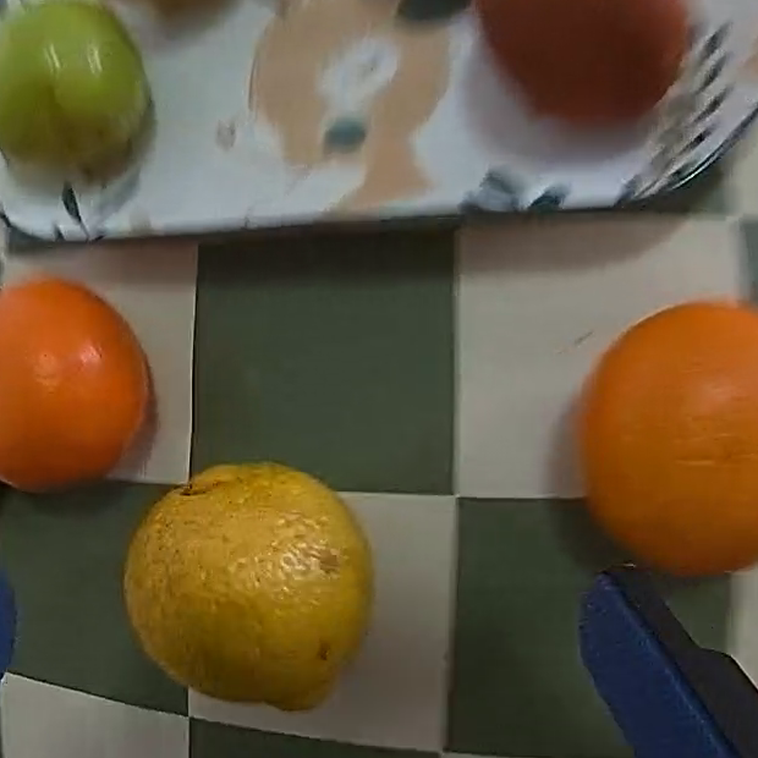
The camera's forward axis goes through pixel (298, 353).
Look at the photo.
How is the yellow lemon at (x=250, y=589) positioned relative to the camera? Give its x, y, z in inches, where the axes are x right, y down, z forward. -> -0.4, 1.9, 6.2
